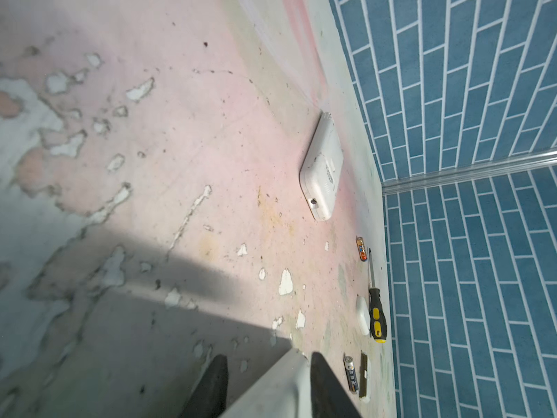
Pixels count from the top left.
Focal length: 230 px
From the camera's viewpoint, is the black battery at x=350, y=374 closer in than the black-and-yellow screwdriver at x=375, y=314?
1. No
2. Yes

2

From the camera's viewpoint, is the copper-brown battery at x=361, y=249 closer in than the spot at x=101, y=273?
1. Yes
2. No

2

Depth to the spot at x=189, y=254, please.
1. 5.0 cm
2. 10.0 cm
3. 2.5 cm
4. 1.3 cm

2

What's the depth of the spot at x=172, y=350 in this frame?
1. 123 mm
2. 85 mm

2

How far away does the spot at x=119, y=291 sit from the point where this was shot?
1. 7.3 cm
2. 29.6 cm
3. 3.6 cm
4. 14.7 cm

1

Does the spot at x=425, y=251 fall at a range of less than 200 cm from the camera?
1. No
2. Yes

2

